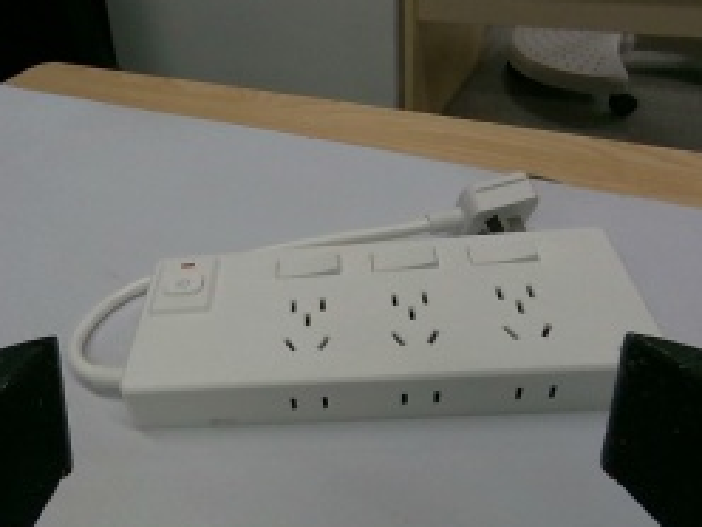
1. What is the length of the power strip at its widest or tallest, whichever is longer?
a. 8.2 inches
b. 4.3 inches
a.
